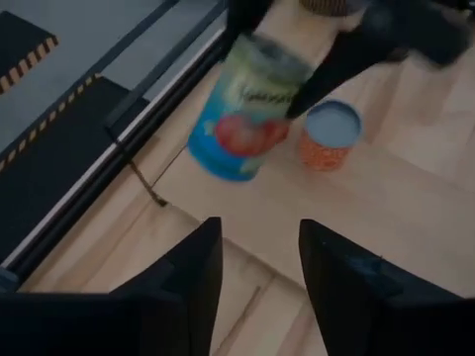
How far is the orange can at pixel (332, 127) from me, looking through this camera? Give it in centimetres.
34.7cm

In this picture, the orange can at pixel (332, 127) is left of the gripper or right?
Right

